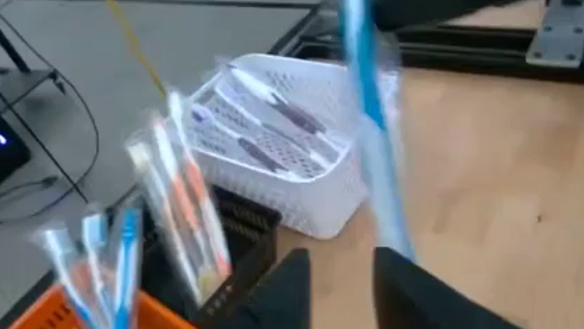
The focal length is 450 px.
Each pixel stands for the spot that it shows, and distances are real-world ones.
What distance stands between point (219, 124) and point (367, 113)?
32.1 cm

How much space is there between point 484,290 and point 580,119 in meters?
0.22

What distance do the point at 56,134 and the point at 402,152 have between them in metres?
2.39

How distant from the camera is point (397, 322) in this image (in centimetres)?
8.3

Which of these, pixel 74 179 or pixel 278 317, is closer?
pixel 278 317

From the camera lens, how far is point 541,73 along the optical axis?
0.48 metres

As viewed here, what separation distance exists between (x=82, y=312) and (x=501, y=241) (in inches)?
12.99

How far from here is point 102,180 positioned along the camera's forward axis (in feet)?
6.59

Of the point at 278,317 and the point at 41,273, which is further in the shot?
the point at 41,273

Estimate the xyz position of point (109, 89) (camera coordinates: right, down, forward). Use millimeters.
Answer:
(-1059, -430, 2640)

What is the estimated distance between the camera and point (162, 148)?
1.330 ft

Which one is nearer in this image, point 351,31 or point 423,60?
point 351,31

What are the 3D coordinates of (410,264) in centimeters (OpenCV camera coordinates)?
(2.5, 2.1, 9.3)

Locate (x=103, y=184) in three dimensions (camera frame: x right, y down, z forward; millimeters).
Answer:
(-825, 90, 1979)

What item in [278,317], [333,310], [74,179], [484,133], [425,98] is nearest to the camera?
[278,317]

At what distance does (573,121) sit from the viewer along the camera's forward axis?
16.84 inches

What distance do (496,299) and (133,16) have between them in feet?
11.84

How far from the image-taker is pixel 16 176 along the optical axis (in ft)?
7.28

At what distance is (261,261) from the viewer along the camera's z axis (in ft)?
1.20

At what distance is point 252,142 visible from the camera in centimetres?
43.8

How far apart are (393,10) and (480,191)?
29.7 centimetres

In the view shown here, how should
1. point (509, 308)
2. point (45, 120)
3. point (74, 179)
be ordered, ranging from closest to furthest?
point (509, 308) → point (74, 179) → point (45, 120)

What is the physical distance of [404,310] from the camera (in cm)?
7.8
